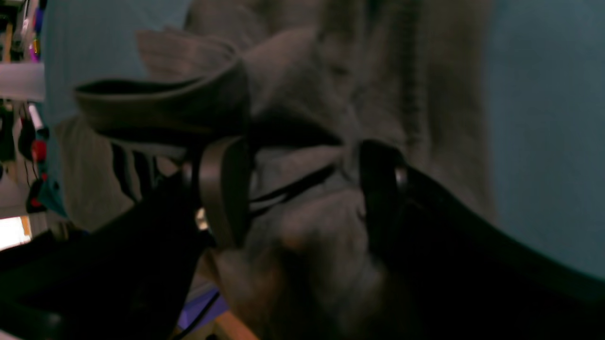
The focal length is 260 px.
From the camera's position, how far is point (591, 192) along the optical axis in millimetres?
74

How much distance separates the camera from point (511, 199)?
8.9cm

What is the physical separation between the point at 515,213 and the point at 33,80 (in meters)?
0.735

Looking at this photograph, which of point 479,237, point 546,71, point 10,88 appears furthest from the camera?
point 10,88

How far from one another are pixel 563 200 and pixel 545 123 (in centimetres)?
2.5

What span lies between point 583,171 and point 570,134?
1.1 centimetres

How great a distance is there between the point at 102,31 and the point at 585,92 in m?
0.373

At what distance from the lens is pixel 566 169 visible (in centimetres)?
7.8

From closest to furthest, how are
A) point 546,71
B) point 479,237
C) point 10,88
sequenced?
point 479,237
point 546,71
point 10,88

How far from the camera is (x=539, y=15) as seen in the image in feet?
0.259

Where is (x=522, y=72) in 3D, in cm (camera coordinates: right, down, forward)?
(7.2, -3.2, 8.4)

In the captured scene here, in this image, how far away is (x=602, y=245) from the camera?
0.074 metres

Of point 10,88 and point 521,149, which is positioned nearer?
point 521,149

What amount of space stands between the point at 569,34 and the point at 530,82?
0.015m

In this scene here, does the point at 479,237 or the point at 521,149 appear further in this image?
the point at 521,149

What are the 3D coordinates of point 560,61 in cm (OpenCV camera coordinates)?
(7.7, -3.3, 7.6)

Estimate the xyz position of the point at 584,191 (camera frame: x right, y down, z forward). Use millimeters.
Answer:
(84, 6, 75)

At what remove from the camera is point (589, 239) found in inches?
2.99

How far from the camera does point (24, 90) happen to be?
19.27 inches

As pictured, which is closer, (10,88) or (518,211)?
(518,211)

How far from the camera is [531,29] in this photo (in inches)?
3.18

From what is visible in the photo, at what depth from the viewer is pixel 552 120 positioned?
3.12 inches

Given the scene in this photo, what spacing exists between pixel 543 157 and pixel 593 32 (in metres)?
0.037
